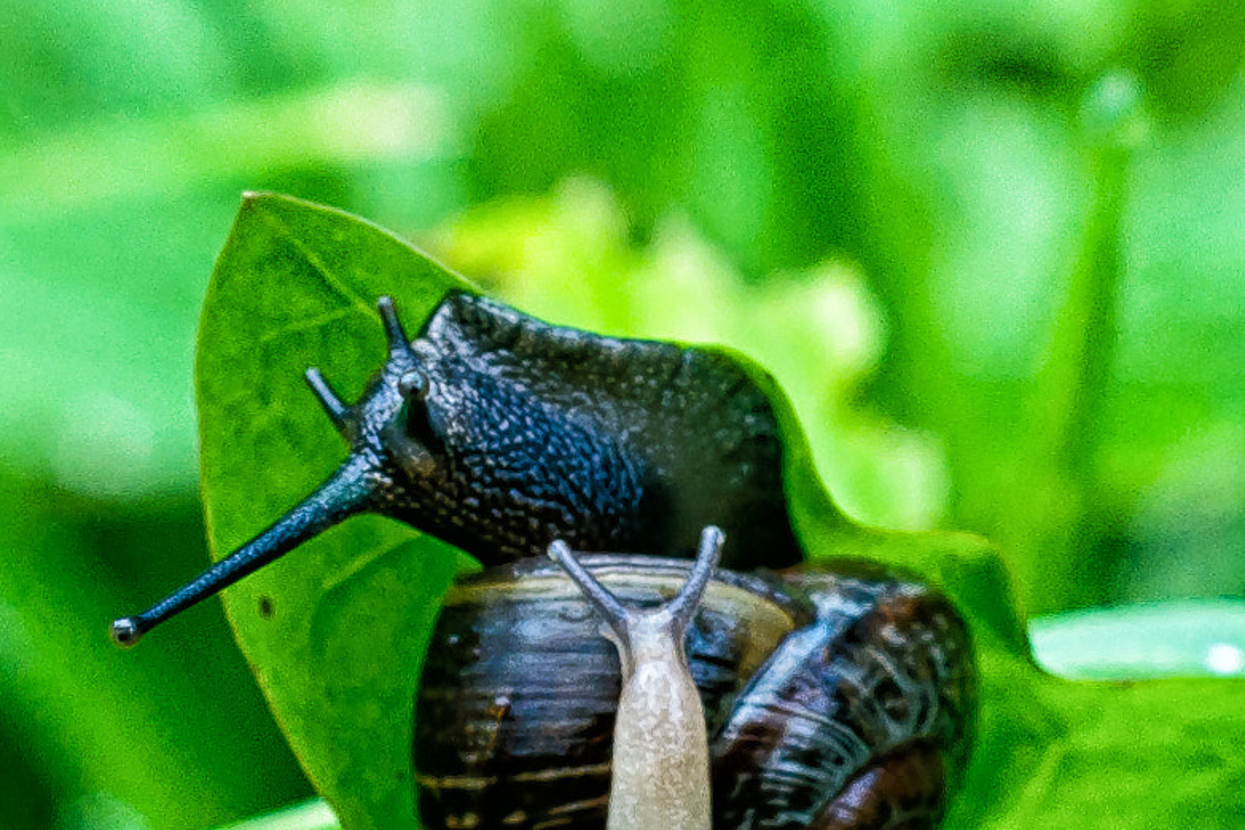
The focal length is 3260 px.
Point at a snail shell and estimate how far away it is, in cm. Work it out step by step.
Pixel: (782, 759)
Edges: (417, 778), (971, 732)
Apparent size = sqrt((971 - 417)^2 + (778 - 732)^2) = 556 px
True size ≈ 1.9 cm
Distance from the camera = focal length * true size / apparent size = 3260 * 1.9 / 556 = 11.1 cm
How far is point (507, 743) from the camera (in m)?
0.110
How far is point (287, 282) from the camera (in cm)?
10.2
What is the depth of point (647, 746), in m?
0.114
